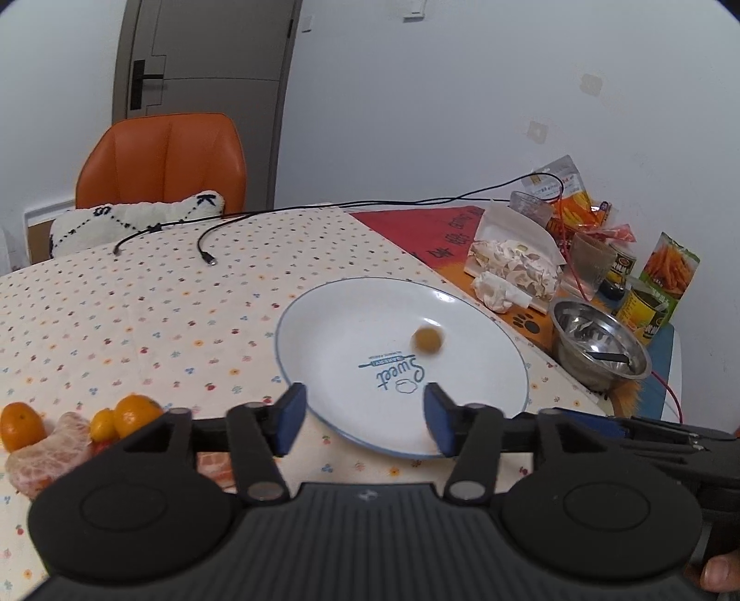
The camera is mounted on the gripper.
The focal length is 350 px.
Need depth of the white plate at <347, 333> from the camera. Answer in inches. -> 12.3 inches.
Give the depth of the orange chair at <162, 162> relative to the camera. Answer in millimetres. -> 722 millimetres.
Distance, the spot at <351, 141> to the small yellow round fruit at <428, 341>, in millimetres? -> 1158 millimetres.
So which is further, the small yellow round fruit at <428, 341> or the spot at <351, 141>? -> The spot at <351, 141>.
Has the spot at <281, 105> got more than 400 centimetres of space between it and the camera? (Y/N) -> N.
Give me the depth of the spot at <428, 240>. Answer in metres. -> 0.585 metres.
